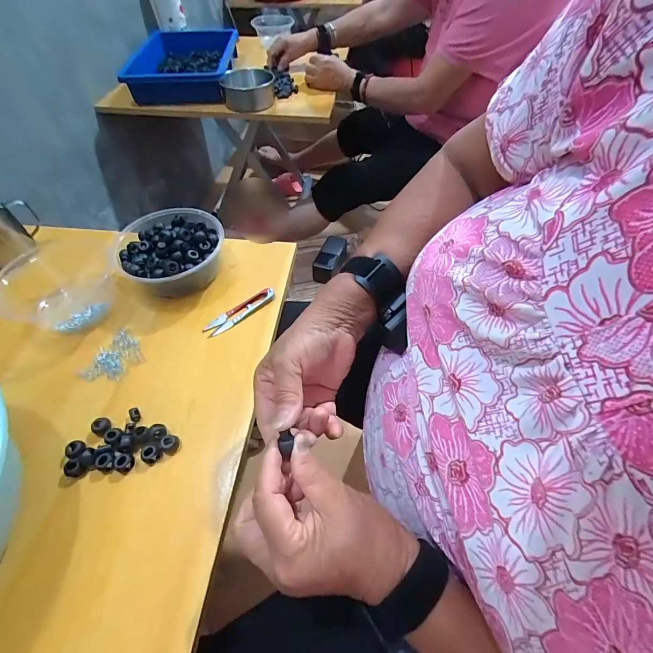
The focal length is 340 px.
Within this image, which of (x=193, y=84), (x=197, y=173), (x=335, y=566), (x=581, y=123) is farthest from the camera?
(x=197, y=173)

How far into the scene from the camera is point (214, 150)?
1.386 metres

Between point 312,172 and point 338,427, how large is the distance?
56.98 inches

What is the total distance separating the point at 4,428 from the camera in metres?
0.290

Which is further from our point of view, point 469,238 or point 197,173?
point 197,173

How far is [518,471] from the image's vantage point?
168mm

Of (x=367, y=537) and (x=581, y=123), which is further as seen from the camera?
(x=367, y=537)

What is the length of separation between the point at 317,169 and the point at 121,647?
61.74 inches

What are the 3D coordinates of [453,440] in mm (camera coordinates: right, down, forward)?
(75, 67, 204)

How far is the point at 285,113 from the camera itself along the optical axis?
2.750 feet

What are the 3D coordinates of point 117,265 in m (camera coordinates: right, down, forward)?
(-0.274, -0.080, 0.451)

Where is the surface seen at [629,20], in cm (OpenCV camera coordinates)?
(13.1, -13.3, 14.9)

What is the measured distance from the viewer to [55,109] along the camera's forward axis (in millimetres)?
713

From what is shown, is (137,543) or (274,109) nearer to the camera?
(137,543)

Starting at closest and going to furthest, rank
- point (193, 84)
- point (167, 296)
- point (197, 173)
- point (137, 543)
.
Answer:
point (137, 543), point (167, 296), point (193, 84), point (197, 173)

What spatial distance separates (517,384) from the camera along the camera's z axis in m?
0.178

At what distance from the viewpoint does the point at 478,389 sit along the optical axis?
0.194 meters

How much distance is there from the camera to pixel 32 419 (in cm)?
37.1

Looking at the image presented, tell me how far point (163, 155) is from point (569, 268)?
54.97 inches

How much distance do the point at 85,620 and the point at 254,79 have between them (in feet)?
3.344

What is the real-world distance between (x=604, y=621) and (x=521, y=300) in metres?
0.132

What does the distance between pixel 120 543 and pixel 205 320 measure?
0.809 ft

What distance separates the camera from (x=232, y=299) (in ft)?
1.524
